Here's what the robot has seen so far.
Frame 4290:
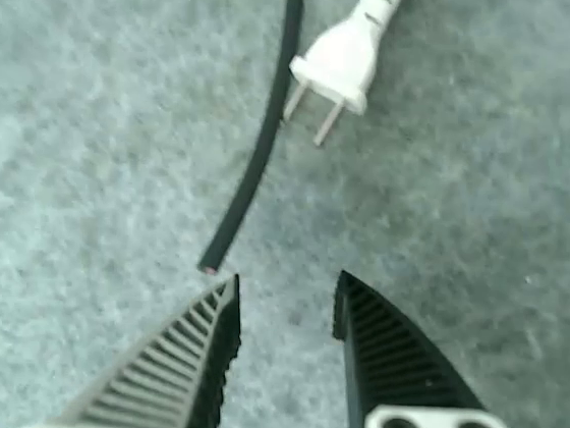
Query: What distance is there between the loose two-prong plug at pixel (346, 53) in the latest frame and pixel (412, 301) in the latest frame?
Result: around 7.6 centimeters
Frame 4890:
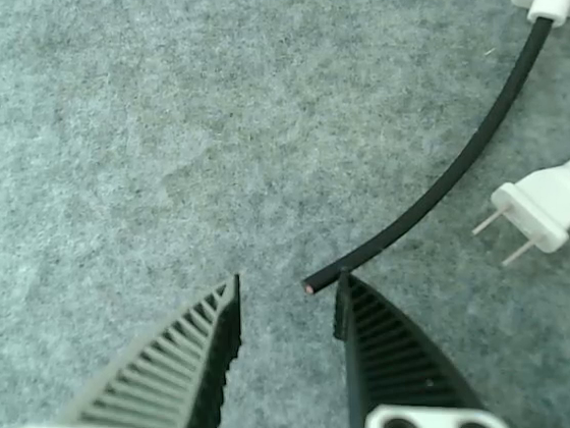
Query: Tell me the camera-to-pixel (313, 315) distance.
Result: around 15.3 centimeters
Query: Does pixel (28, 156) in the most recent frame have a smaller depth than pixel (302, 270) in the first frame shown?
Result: no
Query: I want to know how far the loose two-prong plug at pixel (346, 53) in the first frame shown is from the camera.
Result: around 13.2 centimeters
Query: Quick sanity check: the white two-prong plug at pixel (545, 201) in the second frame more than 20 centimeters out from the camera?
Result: no
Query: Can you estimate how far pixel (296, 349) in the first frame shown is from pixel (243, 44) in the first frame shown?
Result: around 10.0 centimeters
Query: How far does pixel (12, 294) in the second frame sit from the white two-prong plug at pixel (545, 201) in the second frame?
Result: around 19.0 centimeters
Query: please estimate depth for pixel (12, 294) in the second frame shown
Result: around 17.9 centimeters
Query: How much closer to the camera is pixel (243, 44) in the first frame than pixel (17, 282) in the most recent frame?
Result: 2.8 centimeters
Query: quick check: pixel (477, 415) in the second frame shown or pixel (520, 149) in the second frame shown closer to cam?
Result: pixel (477, 415) in the second frame shown
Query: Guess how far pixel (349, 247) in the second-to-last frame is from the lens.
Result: around 14.3 centimeters
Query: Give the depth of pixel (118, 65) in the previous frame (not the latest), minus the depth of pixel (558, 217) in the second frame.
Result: 2.8 centimeters
